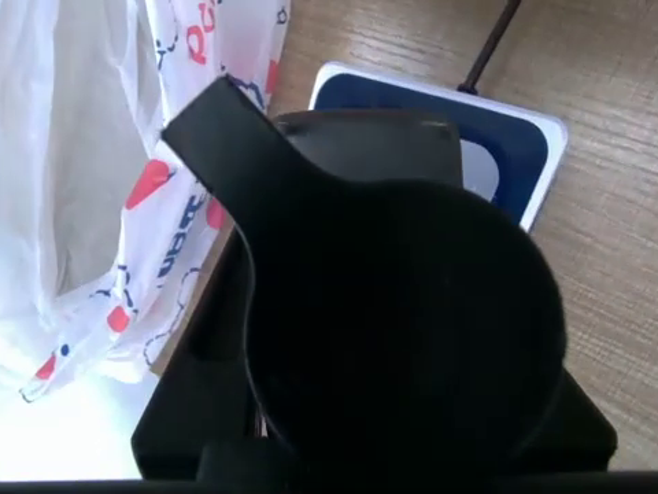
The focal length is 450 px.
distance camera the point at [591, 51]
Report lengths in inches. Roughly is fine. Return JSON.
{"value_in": 7}
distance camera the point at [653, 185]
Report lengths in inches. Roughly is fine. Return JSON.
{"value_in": 7}
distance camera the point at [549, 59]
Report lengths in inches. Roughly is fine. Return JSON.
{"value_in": 7}
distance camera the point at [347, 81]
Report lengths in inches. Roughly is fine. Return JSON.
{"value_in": 8}
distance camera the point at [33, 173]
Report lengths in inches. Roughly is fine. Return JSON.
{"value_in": 12}
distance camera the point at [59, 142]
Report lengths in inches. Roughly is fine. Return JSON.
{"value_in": 12}
